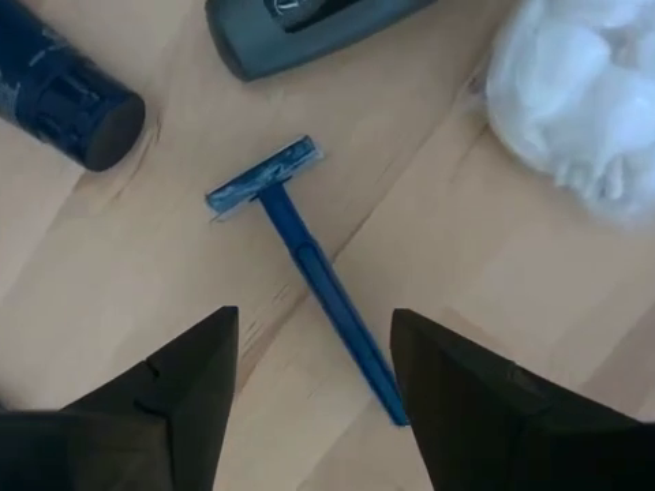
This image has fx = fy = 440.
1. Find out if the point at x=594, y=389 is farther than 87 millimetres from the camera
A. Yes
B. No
A
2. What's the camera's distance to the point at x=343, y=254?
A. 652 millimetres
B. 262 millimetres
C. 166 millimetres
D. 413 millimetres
C
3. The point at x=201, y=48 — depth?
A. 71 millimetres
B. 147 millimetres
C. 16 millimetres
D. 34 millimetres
B
